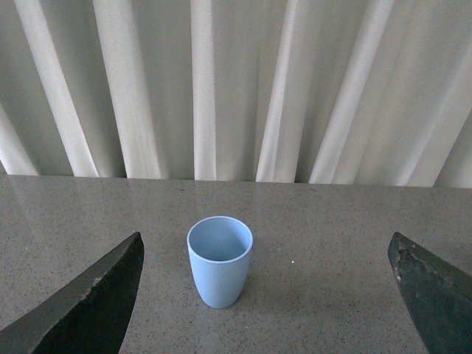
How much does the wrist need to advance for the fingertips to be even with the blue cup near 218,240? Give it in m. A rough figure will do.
0.23 meters.
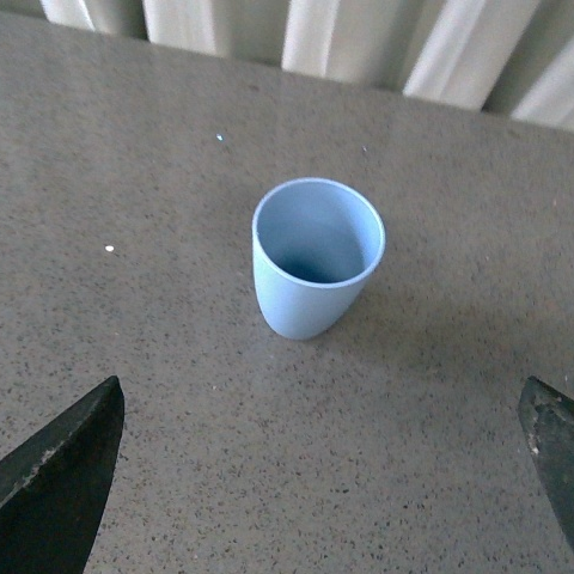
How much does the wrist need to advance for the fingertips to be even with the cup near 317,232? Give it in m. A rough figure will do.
0.23 meters.
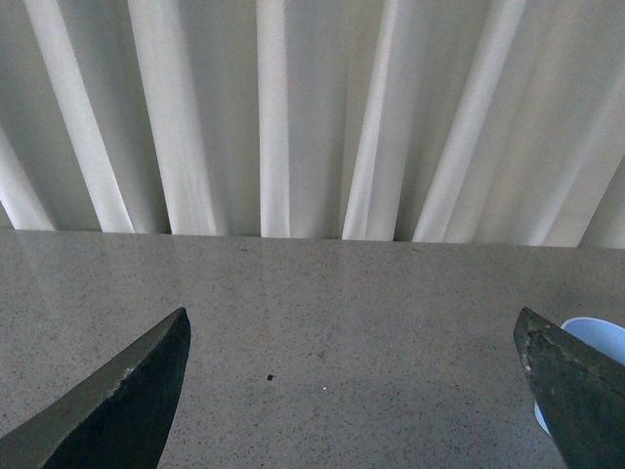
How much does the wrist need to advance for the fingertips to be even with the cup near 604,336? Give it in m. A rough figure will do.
0.18 meters.
